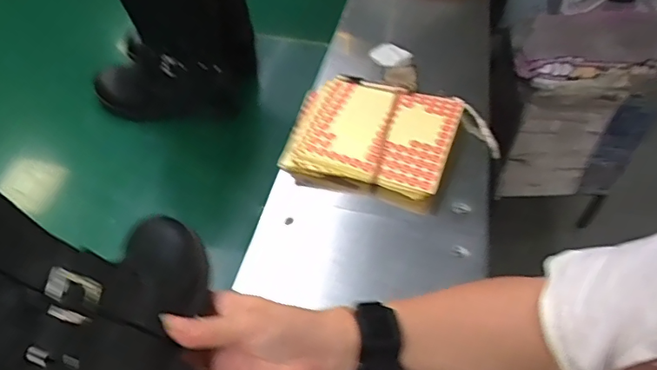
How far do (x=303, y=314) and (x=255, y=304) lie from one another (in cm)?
4.0

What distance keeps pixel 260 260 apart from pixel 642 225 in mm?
1491

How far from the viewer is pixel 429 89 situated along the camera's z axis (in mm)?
2490

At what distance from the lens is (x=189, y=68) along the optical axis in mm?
632

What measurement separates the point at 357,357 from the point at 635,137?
1244 millimetres

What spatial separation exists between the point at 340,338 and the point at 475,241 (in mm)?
228

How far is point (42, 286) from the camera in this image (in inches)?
11.27

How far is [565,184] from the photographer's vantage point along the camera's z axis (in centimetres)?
143.7

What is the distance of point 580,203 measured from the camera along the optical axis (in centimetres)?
150.8

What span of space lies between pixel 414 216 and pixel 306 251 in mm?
131

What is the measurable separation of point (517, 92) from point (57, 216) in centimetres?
102.2

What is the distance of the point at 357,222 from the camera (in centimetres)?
56.5

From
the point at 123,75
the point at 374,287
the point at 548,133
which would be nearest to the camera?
the point at 374,287

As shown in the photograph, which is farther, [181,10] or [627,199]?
[627,199]

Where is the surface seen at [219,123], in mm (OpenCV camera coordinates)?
(-151, -85, 706)

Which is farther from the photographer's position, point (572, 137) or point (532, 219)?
point (532, 219)

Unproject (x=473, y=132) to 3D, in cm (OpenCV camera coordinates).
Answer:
(19.7, -7.2, 69.2)

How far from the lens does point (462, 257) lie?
539mm

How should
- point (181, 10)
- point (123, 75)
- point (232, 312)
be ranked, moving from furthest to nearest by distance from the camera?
1. point (123, 75)
2. point (181, 10)
3. point (232, 312)

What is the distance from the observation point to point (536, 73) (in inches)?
45.87

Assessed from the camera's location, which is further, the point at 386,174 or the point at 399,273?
the point at 386,174

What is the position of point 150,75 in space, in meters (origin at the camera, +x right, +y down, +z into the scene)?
(-0.226, -0.140, 0.647)

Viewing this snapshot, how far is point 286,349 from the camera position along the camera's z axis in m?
0.37
